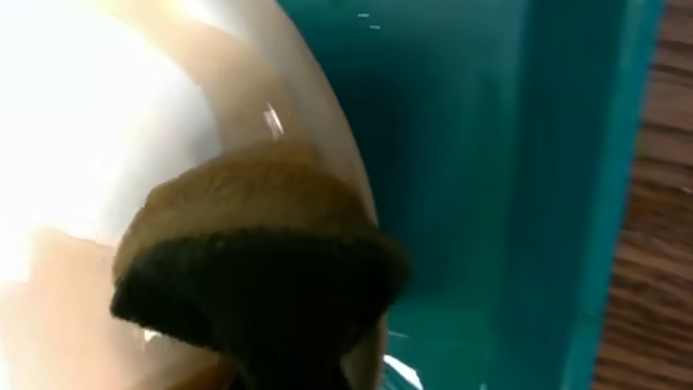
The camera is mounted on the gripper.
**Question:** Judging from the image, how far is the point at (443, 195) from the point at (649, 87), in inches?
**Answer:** 1.7 inches

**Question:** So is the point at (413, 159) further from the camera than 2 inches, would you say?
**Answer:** yes

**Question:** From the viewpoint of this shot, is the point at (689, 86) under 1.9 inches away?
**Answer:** no

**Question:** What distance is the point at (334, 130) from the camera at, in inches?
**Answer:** 3.8 inches

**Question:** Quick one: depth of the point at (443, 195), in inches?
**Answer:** 4.3 inches

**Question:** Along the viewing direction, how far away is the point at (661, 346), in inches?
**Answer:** 4.5 inches

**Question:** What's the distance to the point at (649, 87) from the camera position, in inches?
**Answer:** 4.0 inches

